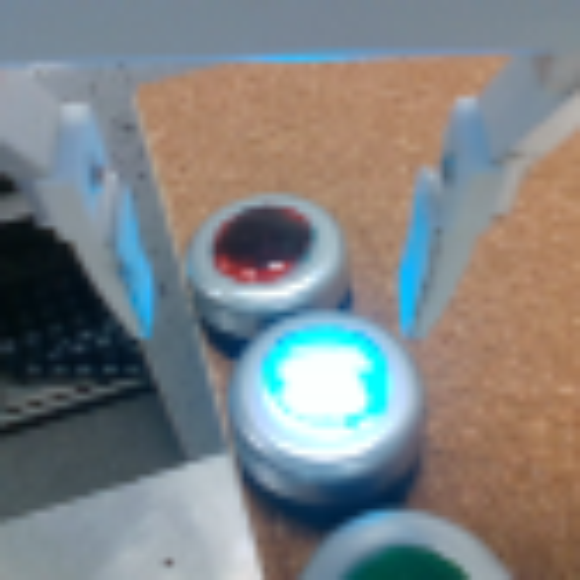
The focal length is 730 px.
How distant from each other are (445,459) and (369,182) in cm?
16.2

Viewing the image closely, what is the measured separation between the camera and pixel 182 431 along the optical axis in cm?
159.7

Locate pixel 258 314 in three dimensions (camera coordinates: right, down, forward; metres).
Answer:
(-0.015, 0.009, 0.281)

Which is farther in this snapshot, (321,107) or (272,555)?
(321,107)

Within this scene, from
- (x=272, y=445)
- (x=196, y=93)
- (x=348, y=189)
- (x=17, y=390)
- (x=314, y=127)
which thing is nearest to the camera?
(x=272, y=445)

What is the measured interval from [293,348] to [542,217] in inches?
6.30

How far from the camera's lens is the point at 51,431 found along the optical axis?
187.3 cm

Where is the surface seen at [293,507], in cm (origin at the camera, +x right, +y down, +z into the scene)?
(-0.1, 7.3, 24.7)

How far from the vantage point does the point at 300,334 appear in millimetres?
255

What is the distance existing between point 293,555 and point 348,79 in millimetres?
295

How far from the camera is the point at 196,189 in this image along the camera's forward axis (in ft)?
1.266

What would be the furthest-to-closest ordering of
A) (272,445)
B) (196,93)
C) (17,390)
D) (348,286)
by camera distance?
(17,390) > (196,93) > (348,286) > (272,445)

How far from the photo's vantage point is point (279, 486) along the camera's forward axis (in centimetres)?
24.0

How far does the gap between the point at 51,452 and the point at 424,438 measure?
1723 millimetres

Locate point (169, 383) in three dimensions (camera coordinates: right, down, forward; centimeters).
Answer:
(-25.7, 18.6, 146.2)

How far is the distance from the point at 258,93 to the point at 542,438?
10.69 inches

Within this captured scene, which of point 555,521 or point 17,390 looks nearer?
point 555,521

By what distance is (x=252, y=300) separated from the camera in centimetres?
28.0

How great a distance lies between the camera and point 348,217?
360mm

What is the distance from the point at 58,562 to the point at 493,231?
572mm

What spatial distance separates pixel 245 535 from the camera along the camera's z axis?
0.711 m

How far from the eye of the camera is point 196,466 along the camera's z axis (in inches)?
30.21

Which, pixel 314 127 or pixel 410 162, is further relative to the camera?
pixel 314 127
